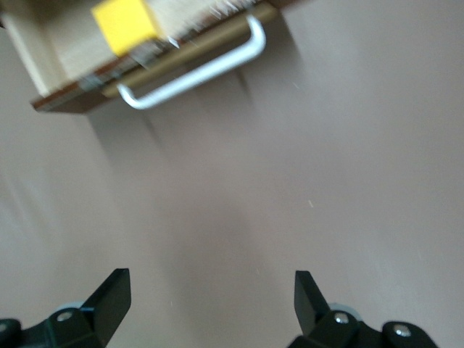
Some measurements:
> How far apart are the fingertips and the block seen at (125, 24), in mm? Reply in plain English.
The block seen at (125, 24) sits 260 mm from the gripper's fingertips.
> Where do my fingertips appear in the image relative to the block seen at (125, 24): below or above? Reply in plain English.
The fingertips appear below the block seen at (125, 24) in the image.
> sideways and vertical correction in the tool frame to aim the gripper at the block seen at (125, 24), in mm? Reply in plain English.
To center the block seen at (125, 24) on the tool axis, the gripper moves 97 mm to the left and 196 mm up.
